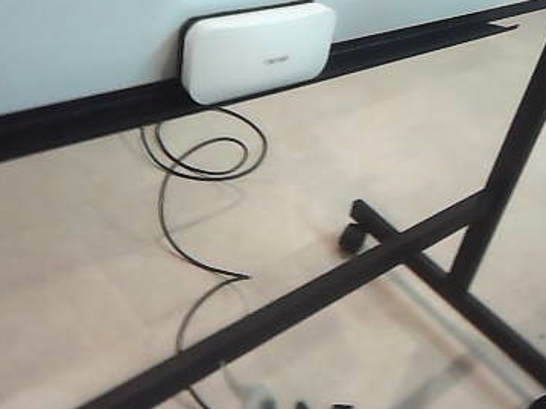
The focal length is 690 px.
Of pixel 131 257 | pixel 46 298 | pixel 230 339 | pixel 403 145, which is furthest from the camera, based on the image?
pixel 403 145

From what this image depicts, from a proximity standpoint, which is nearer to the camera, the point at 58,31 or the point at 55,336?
the point at 58,31

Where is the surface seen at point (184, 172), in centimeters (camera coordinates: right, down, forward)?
(-18.7, -6.9, 150.1)

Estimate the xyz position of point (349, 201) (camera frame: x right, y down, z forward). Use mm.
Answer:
(166, -6, 1501)

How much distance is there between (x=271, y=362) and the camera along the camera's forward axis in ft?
3.813

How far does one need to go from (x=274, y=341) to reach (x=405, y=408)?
24.1cm

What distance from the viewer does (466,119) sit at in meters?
1.851

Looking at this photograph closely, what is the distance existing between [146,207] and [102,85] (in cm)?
94.9

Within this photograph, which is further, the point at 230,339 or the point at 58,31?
the point at 230,339

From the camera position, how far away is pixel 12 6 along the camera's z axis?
398mm

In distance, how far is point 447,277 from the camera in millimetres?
1225

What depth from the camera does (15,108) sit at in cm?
44.0

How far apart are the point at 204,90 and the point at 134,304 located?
79.9cm

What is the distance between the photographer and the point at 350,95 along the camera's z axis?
6.087 ft

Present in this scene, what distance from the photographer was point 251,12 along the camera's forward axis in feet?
1.590

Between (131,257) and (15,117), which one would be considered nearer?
(15,117)

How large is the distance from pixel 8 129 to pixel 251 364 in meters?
0.792

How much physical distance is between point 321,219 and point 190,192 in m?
0.276

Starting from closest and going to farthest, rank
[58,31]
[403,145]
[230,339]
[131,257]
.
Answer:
[58,31] < [230,339] < [131,257] < [403,145]

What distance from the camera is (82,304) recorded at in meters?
1.210

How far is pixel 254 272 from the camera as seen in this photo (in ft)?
4.291

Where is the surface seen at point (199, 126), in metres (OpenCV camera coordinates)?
(-0.170, -0.182, 1.634)

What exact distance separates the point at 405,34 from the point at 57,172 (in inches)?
38.91
